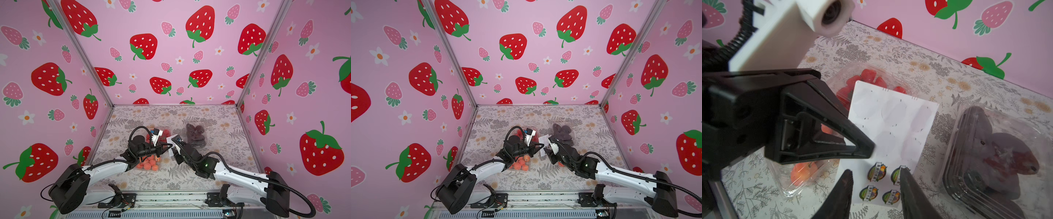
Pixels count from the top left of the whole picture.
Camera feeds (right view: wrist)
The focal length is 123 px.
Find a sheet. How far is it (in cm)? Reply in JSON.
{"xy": [893, 121], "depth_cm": 10.6}
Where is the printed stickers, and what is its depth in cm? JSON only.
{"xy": [876, 173], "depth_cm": 11.7}
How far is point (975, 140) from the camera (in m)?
0.220
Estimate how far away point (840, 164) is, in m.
0.119
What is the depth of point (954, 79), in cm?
43.5
